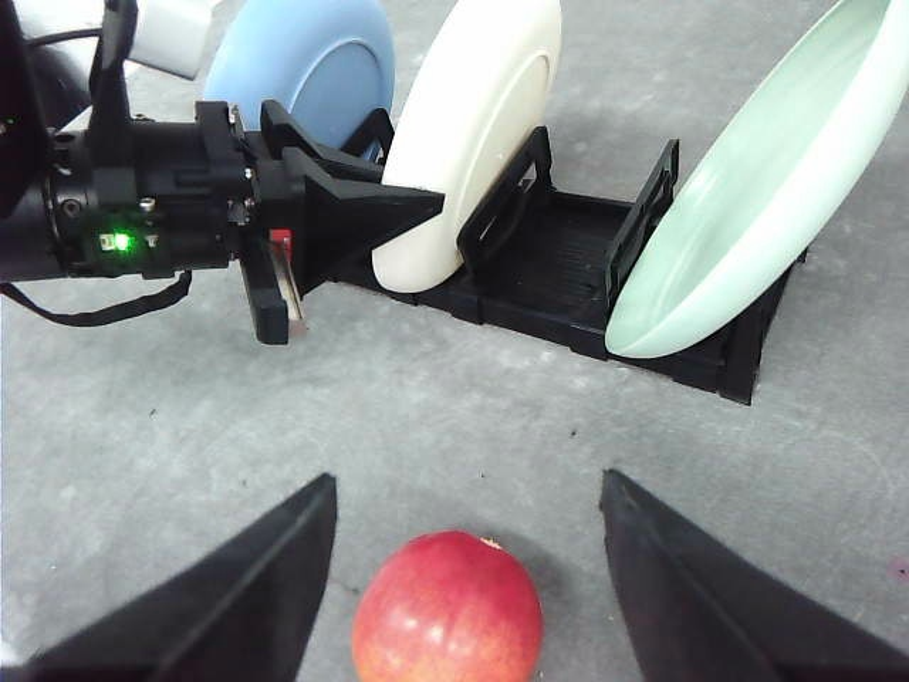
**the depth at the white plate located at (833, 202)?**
22.8 cm

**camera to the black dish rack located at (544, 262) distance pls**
43.2 cm

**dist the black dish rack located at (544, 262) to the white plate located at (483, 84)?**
15.2 cm

